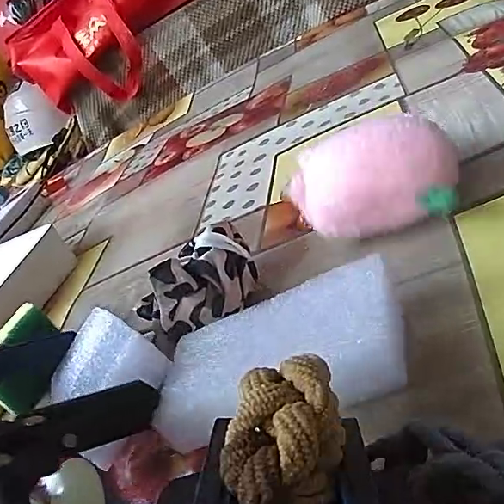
- Compared with the right side of the image, does the left side show less or more of the fluffy pink plush near <384, 174>?
= less
- Would you be wrong to say the fluffy pink plush near <384, 174> is in neither the centre nor the right of the picture?
= yes
- Which way does the white foam block near <341, 317> travel if it's shoved outward, away from the photo's middle, left or right?
= right
